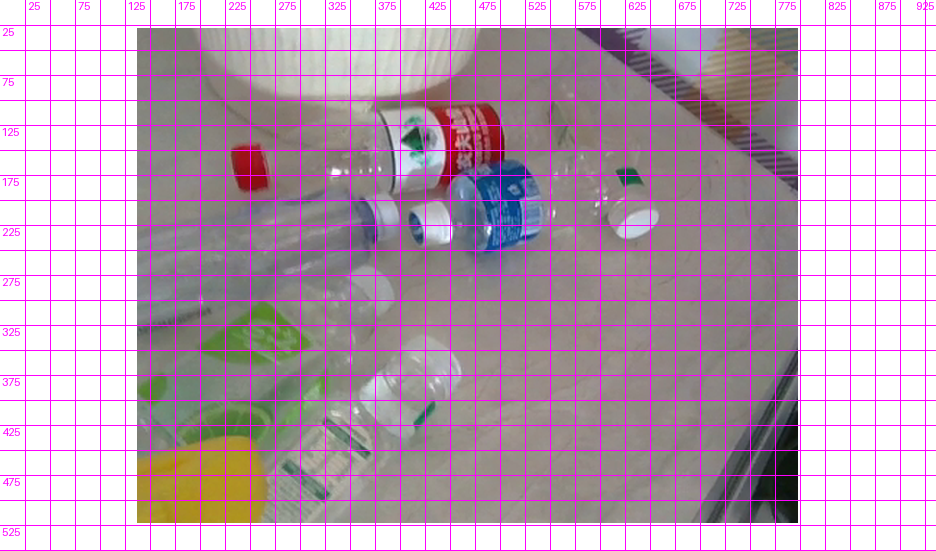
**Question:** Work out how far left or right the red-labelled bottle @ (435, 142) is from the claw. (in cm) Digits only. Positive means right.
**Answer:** -7.9

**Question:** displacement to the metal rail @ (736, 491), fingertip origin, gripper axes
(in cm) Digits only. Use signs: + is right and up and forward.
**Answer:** [13.3, -24.6, 20.8]

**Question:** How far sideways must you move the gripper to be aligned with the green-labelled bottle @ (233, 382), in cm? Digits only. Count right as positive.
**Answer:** -15.2

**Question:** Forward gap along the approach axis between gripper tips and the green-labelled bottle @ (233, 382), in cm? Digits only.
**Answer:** 15.3

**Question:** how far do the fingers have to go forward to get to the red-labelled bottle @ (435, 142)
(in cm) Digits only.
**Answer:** 34.5

